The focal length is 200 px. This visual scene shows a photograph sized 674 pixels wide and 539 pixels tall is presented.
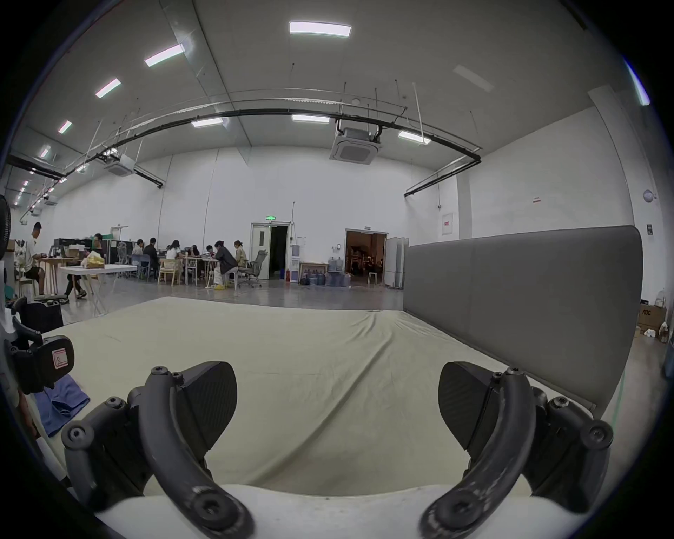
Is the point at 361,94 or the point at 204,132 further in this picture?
the point at 204,132

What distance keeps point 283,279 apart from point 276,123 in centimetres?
553.6

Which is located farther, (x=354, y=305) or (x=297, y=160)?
(x=297, y=160)

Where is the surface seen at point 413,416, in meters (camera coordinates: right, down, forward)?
(0.185, 0.356, 0.377)

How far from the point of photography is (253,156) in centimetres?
646.3

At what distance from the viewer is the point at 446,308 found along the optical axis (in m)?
0.94

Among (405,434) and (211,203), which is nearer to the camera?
(405,434)

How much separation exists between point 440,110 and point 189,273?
28.001 feet

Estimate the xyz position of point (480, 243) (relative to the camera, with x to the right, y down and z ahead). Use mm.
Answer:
(636, -117, 732)

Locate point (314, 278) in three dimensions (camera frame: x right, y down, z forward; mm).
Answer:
(-724, 274, 6447)

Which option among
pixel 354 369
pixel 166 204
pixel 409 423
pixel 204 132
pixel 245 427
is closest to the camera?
pixel 245 427

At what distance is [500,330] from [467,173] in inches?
346.02

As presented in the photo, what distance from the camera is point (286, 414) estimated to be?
1.227 ft

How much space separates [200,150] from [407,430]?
975.7 centimetres

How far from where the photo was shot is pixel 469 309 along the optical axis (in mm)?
769

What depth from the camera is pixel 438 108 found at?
3811 mm

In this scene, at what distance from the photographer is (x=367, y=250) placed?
7976 mm

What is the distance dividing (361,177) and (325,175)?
1396 mm

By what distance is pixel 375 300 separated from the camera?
4.74 metres

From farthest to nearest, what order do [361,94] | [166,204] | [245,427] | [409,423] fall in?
1. [166,204]
2. [361,94]
3. [409,423]
4. [245,427]

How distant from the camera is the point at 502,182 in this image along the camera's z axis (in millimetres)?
4873

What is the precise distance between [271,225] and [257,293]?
326.5 centimetres

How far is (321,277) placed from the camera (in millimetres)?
6474
